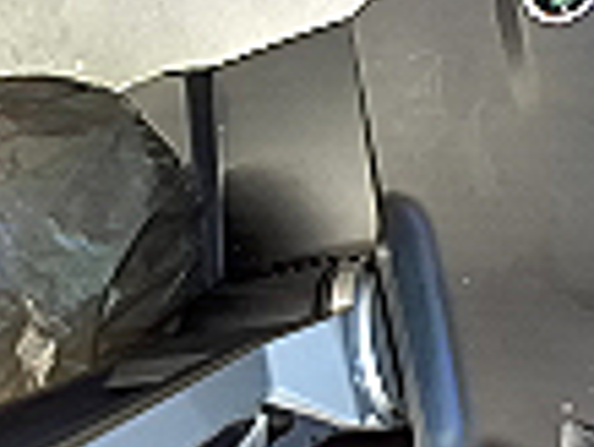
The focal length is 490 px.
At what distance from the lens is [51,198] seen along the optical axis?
1.060 feet

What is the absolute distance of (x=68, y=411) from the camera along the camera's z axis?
25.7cm

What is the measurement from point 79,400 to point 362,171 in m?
0.302

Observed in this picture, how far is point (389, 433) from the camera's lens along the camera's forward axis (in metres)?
0.414

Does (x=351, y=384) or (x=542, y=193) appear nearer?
(x=351, y=384)

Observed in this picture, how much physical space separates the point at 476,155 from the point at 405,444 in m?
0.240

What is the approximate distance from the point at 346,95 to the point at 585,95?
0.226m

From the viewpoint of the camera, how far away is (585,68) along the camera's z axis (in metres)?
0.356

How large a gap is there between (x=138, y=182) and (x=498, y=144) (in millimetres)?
278

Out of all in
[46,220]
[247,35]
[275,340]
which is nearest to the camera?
[275,340]

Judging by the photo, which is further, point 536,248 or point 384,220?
point 384,220

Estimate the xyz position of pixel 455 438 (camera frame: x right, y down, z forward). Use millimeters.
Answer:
(122, 166, 371)

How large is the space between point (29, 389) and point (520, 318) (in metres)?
0.333

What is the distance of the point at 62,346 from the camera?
13.09 inches

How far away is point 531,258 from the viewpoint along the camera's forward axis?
36.0cm

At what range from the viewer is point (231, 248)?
53.4 cm

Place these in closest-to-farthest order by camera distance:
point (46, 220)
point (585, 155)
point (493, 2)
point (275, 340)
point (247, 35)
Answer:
point (275, 340)
point (46, 220)
point (585, 155)
point (493, 2)
point (247, 35)

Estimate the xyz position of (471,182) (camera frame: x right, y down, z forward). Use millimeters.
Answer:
(142, -33, 387)

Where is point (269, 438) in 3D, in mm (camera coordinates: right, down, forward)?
(-17, 138, 322)

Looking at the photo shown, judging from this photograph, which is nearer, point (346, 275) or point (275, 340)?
point (275, 340)

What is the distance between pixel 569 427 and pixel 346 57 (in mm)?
462

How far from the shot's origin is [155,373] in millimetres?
287

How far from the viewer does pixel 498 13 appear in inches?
15.21
